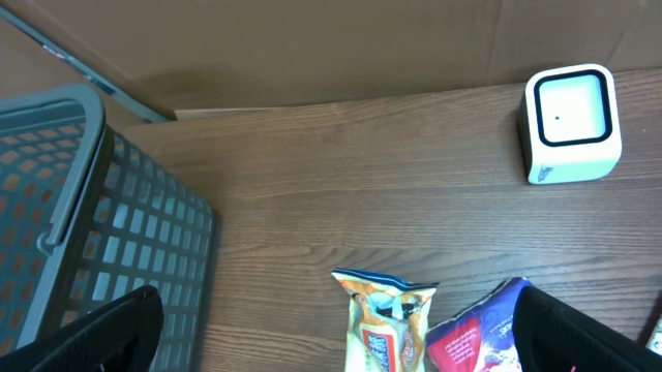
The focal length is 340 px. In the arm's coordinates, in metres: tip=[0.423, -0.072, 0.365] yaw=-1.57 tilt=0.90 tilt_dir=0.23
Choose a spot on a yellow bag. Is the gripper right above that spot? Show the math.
Yellow bag: at (388, 320)
Spot straight below the gripper: (406, 326)
Error right in the image ≈ -0.019 m
Error up in the image ≈ 0.005 m
Image right, in the arm's axes = (cos(yaw), sin(yaw)) = (cos(-1.57), sin(-1.57)) = (0.001, -1.000)
Image up, in the arm's axes = (-sin(yaw), cos(yaw)) = (1.000, 0.001)
Move = error right · image right + error up · image up = -0.019 · (0.001, -1.000) + 0.005 · (1.000, 0.001) = (0.005, 0.019) m
New position = tip + move = (0.423, -0.072) + (0.005, 0.019) = (0.428, -0.053) m
Length of the move = √(0.005² + 0.019²) = 0.01965 m
Lined up (within 0.02 m)? 0.01965 < 0.02, so yes
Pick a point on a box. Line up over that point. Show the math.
Box: at (574, 124)
Spot straight below the gripper: (406, 326)
Error right in the image ≈ 0.207 m
Error up in the image ≈ 0.214 m
Image right, in the arm's axes = (cos(yaw), sin(yaw)) = (cos(-1.57), sin(-1.57)) = (0.001, -1.000)
Image up, in the arm's axes = (-sin(yaw), cos(yaw)) = (1.000, 0.001)
Move = error right · image right + error up · image up = 0.207 · (0.001, -1.000) + 0.214 · (1.000, 0.001) = (0.214, -0.207) m
New position = tip + move = (0.423, -0.072) + (0.214, -0.207) = (0.637, -0.279) m
Length of the move = √(0.214² + (-0.207)²) = 0.298 m
Already lined up (within 0.02 m)? 0.298 ≥ 0.02, so no
